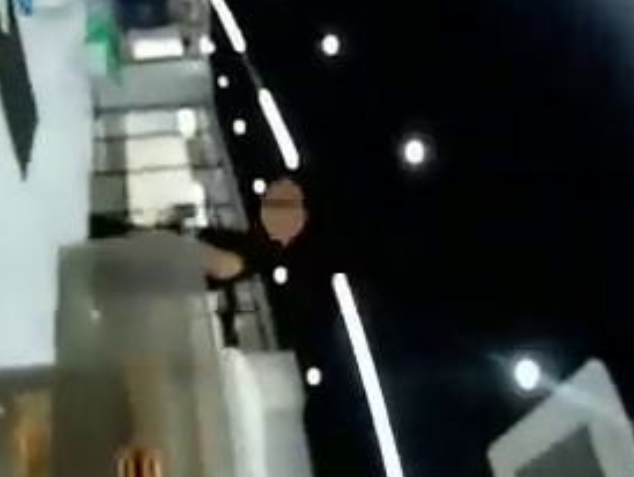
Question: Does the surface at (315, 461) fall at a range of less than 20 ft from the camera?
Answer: Yes

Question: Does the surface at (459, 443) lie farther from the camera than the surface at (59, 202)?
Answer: Yes

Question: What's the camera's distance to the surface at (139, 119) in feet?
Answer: Approx. 21.7 ft

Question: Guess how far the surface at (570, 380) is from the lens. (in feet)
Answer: Approx. 5.9 ft

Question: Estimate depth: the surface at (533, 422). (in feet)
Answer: Approx. 6.6 ft

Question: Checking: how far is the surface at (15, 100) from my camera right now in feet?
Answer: Approx. 2.0 ft

